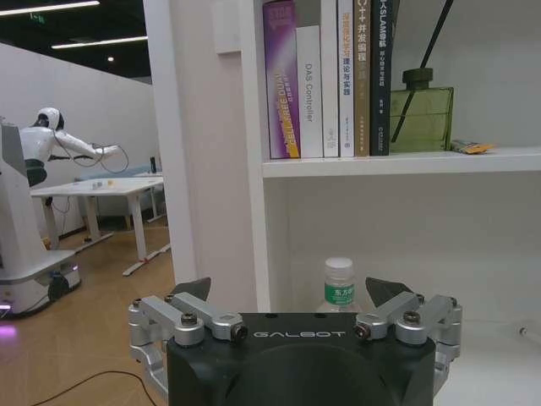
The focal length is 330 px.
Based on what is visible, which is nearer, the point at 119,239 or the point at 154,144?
the point at 119,239

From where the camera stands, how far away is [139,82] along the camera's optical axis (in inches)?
205.36

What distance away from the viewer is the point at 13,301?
2.18 metres

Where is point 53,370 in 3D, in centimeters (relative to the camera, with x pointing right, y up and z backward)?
(-112.7, -84.5, -170.6)

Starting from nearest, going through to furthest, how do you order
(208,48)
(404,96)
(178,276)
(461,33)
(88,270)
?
(404,96) → (461,33) → (208,48) → (178,276) → (88,270)

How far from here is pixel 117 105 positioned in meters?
4.75

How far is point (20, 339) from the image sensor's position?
6.495ft

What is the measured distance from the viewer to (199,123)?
66.9cm

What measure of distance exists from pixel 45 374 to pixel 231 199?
1.70m

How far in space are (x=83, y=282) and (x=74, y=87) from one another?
266.2 cm

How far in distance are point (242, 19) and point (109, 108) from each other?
16.052 ft

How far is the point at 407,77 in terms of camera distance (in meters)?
0.48

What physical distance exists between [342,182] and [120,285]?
8.269ft

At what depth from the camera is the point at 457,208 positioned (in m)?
0.61

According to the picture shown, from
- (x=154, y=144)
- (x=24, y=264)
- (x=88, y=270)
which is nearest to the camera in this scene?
(x=24, y=264)

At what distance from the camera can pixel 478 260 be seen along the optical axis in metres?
0.63

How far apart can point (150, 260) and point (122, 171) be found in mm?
1497

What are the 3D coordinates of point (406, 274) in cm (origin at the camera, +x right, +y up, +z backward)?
(26.7, -13.4, -65.8)

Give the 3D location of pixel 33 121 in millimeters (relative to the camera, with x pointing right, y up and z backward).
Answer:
(-2553, 916, -3538)

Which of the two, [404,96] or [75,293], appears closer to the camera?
[404,96]

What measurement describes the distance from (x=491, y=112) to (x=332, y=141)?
335 millimetres

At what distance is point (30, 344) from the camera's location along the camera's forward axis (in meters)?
1.93
